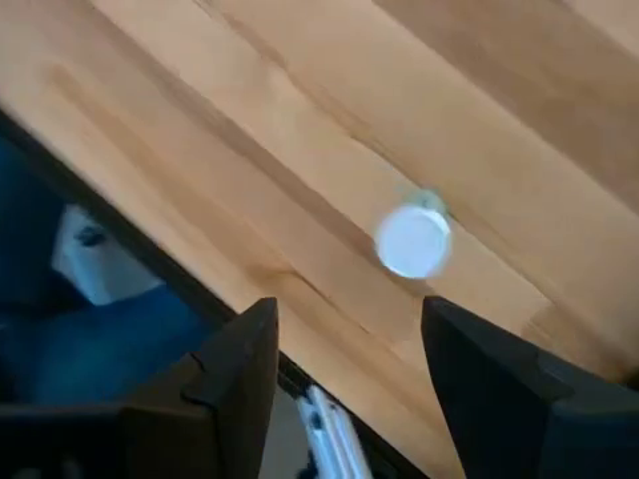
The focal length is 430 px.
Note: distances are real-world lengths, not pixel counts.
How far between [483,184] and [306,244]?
0.326 feet

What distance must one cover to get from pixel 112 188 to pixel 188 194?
56mm

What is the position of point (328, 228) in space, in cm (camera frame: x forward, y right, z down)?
(24.0, 0.5, -0.6)

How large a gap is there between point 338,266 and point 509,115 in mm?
116

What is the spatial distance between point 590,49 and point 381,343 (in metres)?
0.177

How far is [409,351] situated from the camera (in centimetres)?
24.9

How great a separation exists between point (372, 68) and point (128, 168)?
160 mm

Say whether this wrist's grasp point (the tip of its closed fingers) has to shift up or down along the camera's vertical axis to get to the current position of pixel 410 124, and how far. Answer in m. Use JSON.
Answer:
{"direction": "up", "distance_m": 0.075}

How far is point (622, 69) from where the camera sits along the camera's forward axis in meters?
0.180

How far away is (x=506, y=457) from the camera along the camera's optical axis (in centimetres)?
7.0

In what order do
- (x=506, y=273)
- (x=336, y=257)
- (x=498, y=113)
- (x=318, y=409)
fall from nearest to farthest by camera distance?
(x=498, y=113)
(x=506, y=273)
(x=336, y=257)
(x=318, y=409)

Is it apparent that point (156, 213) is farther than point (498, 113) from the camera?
Yes

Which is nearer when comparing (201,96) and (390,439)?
(201,96)

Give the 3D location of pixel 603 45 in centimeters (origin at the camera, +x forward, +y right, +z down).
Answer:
(17.9, 11.9, -8.1)

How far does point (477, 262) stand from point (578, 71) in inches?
3.83

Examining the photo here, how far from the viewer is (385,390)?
26.2cm

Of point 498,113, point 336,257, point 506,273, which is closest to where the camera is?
point 498,113

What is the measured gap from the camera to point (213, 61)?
23.0cm

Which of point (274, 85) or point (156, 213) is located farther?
point (156, 213)

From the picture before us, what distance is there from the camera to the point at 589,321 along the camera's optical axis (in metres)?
0.215

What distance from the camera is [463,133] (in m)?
0.206

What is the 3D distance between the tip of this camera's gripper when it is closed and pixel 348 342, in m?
0.156

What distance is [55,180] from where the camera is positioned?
28.6 cm

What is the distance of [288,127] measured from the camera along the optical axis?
0.229 metres

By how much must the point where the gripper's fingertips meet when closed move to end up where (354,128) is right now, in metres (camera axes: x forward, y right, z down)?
(0.111, 0.008, -0.075)

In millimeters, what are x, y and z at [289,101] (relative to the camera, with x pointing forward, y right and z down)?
(225, -16, -72)

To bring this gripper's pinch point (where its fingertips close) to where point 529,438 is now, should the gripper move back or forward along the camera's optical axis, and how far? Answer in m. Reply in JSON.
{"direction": "back", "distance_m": 0.046}
